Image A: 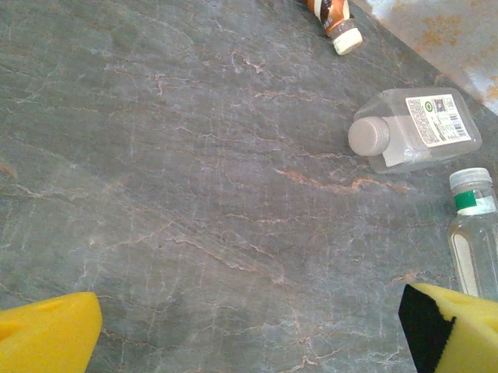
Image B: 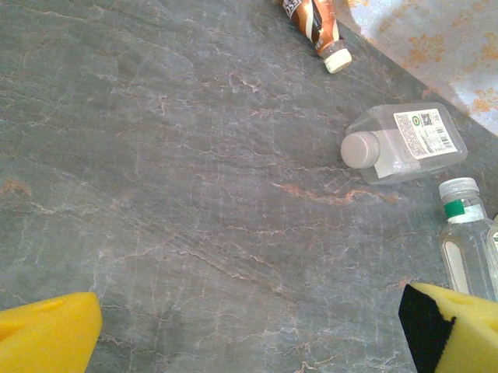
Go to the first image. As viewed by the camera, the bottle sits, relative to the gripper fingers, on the right.
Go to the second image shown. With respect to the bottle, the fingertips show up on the left side of the frame.
